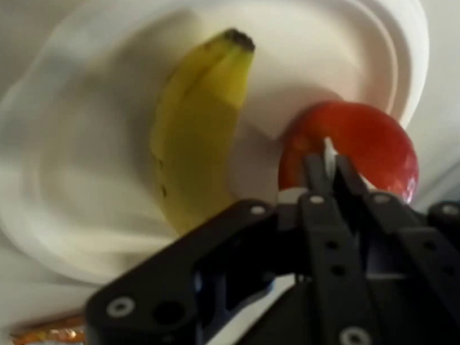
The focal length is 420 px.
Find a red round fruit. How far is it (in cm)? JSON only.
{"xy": [369, 138], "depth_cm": 19.8}
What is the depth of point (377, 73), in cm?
22.2
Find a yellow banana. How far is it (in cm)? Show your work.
Pixel: (203, 93)
Edge pixels: (154, 123), (233, 134)
Size in pixels = √((233 − 154)² + (134 − 123)²) = 80 px
True size ≈ 3.2 cm
Distance from the camera = focal length × true size / size in pixels = 420 × 3.2 / 80 = 16.8 cm
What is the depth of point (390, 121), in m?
0.207
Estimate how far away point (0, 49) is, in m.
0.145
